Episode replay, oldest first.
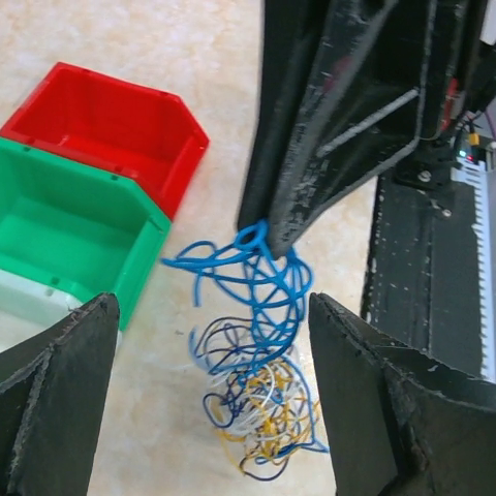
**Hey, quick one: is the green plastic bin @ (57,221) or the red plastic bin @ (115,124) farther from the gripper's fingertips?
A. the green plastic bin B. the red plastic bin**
B.

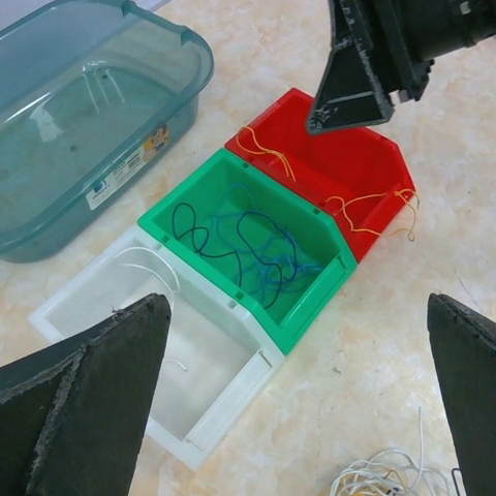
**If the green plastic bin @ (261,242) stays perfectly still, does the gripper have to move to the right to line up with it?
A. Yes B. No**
B.

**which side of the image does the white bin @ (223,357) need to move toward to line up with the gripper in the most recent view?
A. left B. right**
B.

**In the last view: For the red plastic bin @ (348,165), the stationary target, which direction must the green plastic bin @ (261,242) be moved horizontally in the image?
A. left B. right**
B.

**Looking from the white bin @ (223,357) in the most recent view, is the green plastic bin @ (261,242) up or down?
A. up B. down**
A.

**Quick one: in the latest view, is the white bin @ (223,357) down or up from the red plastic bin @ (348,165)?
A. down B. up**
A.

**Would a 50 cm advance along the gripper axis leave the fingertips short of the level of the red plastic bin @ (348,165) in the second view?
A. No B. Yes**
A.

